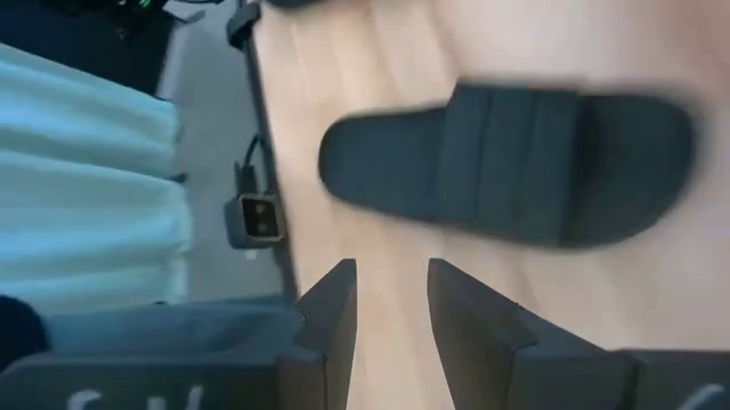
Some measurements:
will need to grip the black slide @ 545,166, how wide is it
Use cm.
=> That'd be about 8.6 centimetres.
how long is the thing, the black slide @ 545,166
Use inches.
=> It measures roughly 9.3 inches.
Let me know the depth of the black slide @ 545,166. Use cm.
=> Its depth is about 19.5 centimetres.
